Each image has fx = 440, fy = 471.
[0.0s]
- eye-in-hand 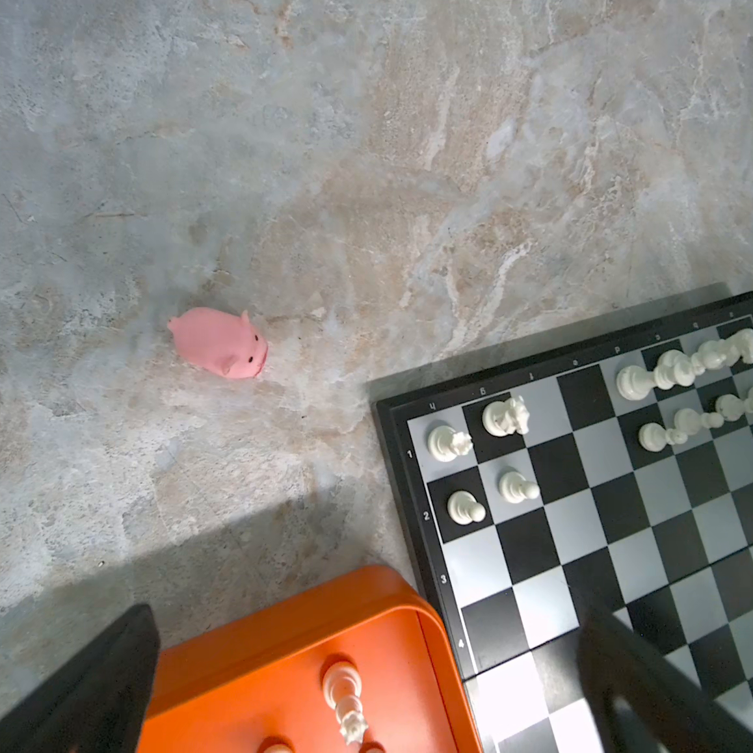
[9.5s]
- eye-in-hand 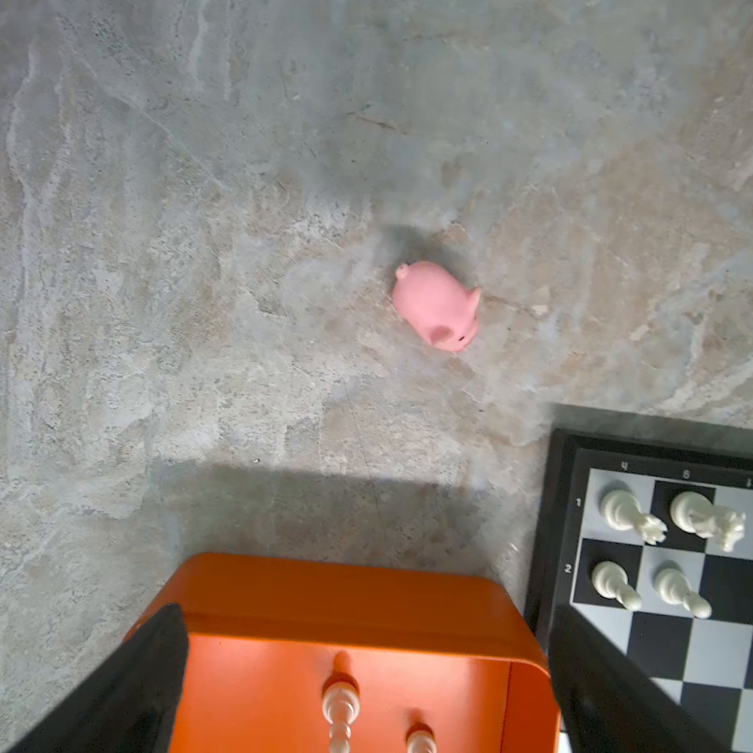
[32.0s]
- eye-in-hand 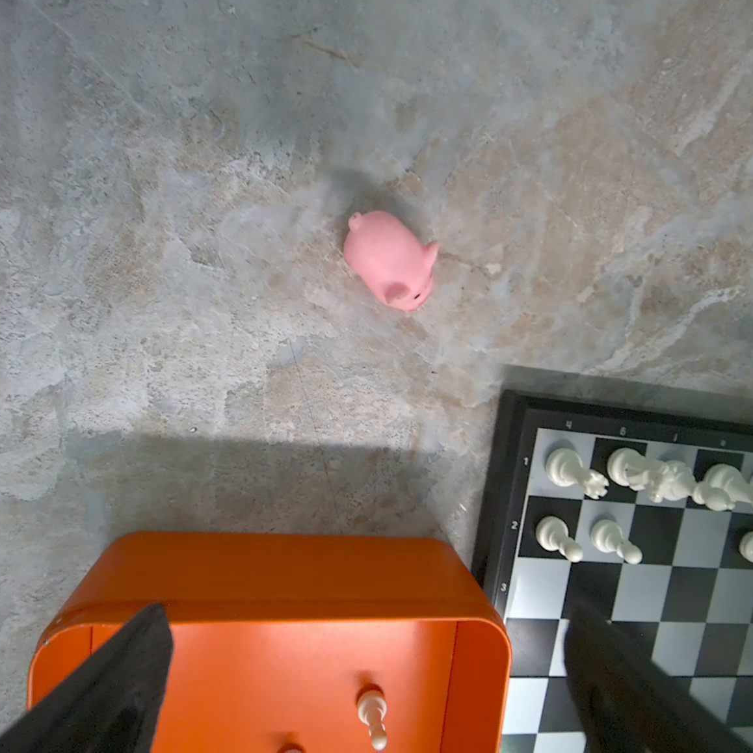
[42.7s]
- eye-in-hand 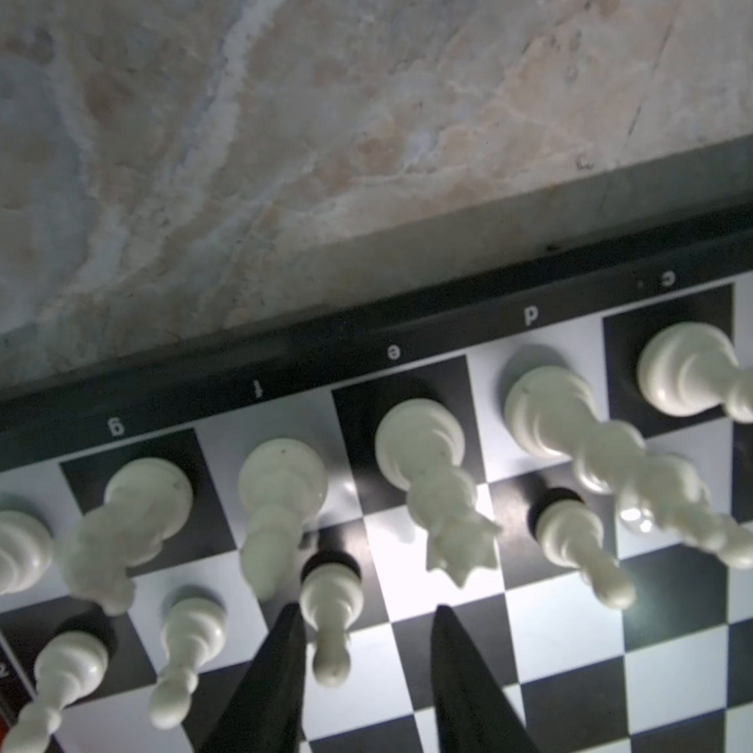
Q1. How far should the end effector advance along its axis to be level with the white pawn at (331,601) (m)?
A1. Measured along the approach axis, the fingertips are short of the white pawn at (331,601) by 0.01 m.

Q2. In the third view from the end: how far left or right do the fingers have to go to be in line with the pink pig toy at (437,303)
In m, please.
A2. The side-to-side move that centers the gripper on the pink pig toy at (437,303) is 0.03 m to the right.

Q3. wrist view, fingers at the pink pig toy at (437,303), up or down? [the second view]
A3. Aiming the end effector at the pink pig toy at (437,303) requires, in the camera image, a move up.

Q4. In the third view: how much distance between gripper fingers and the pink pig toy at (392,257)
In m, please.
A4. From the end effector fingertips to the pink pig toy at (392,257) it is 0.14 m.

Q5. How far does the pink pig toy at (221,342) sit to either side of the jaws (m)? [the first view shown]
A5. For the fingers to line up with the pink pig toy at (221,342), the hand should shift 0.07 m to the left.

